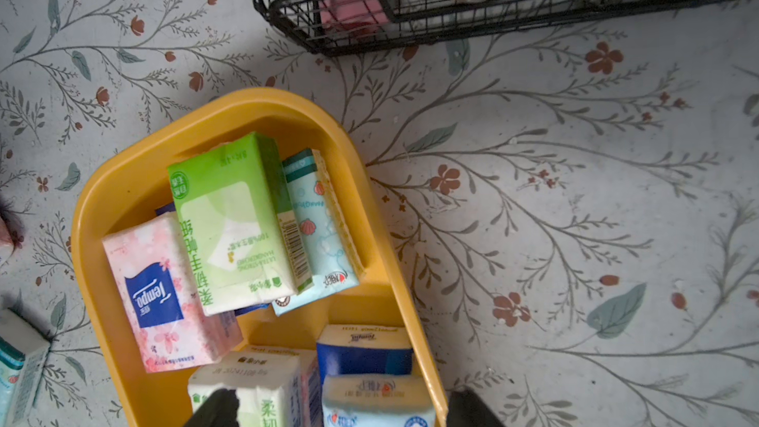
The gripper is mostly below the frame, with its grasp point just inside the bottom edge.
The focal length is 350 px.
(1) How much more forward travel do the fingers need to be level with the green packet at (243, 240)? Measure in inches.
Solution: 3.1 inches.
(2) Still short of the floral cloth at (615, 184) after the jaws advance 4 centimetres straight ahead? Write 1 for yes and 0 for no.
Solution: 1
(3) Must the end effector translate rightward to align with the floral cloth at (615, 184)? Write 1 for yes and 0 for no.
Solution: 1
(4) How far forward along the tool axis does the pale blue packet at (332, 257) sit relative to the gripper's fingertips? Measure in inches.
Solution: 3.8 inches.
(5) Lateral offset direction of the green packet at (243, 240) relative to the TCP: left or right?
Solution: Left.
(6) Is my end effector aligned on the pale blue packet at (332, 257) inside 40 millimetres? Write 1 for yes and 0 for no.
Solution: 1
